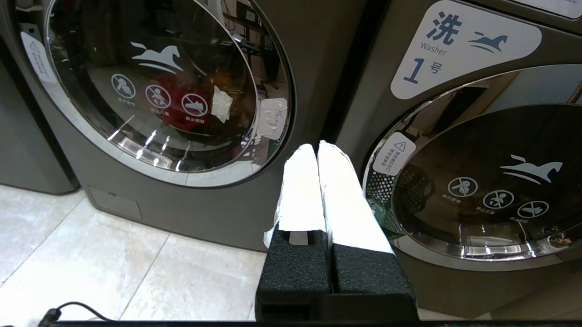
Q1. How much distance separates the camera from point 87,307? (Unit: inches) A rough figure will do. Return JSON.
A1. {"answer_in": 32}

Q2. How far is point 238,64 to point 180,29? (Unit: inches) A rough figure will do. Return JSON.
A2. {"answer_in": 4}

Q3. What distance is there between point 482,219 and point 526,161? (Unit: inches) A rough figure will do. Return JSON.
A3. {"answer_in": 7}

